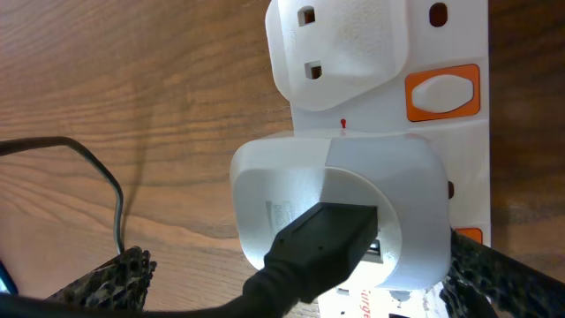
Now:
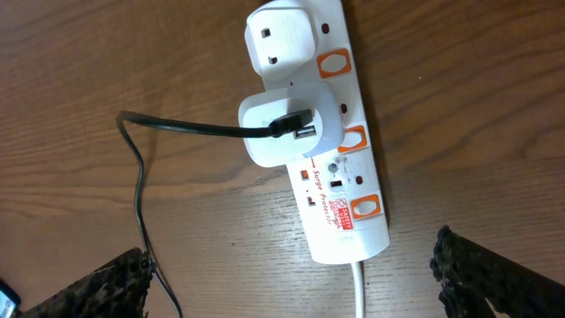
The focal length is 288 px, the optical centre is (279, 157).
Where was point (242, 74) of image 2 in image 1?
[263, 86]
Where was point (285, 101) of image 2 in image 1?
[320, 174]
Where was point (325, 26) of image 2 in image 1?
[439, 9]
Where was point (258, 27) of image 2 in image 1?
[293, 5]
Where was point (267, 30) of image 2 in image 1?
[309, 11]
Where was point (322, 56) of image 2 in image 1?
[420, 75]
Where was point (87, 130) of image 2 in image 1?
[74, 130]
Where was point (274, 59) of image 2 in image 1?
[317, 70]
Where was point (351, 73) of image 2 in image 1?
[479, 119]
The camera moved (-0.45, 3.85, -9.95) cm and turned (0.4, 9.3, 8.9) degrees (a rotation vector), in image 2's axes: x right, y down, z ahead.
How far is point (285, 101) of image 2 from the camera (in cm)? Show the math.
Same point in image 1: (320, 174)
Lens distortion: small
Corrected for the turn = (320, 174) rotated by (-0.4, -9.3, -8.9) degrees = (275, 173)
Disparity in y = 173 - 101 = 72 px
Pixels from centre = 173 - 157 = 16 px
Depth = (focal length × move down - pixels from centre × move ahead) / disparity = (288 × 3.85 - 16 × (-9.95)) / 72 = (1108.8 - (-159.2)) / 72 = 1268 / 72 = 17.6 cm
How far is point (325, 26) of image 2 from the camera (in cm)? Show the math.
Same point in image 1: (439, 9)
Lens distortion: small
Corrected for the turn = (439, 9) rotated by (-0.4, -9.3, -8.9) degrees = (360, 3)
Disparity in x = 360 - 325 = 35 px
Pixels from centre = 360 - 279 = 81 px
Depth = (focal length × move right - pixels from centre × move ahead) / disparity = (288 × (-0.45) - 81 × (-9.95)) / 35 = (-129.6 - (-805.95)) / 35 = 676.35 / 35 = 19.3 cm
